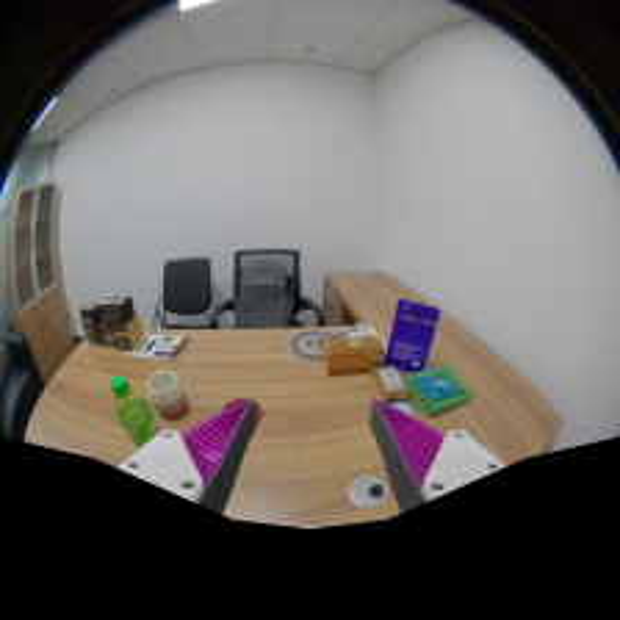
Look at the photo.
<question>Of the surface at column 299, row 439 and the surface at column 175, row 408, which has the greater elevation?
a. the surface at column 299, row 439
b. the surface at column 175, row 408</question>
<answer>b</answer>
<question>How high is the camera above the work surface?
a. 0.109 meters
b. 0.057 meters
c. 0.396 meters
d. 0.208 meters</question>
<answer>c</answer>
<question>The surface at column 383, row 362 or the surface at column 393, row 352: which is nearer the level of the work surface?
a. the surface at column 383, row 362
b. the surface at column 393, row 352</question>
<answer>a</answer>
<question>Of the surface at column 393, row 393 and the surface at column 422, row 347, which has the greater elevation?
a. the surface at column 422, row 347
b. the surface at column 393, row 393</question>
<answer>a</answer>
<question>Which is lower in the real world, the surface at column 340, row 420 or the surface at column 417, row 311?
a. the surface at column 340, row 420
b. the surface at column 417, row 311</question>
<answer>a</answer>
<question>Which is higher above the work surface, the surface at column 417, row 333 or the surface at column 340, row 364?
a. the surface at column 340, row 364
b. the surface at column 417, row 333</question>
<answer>b</answer>
